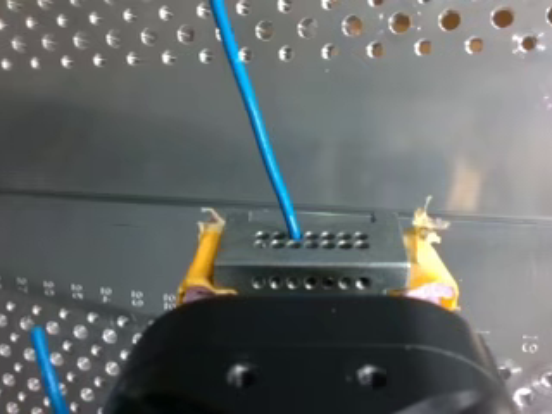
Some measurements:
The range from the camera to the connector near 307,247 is five inches.
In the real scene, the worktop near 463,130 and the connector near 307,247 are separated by five inches, point to point.
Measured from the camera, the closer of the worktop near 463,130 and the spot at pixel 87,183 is the worktop near 463,130.
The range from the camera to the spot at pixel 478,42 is eight inches.
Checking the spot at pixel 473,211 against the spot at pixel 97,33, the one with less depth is the spot at pixel 473,211.
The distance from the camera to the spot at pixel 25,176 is twelve inches.
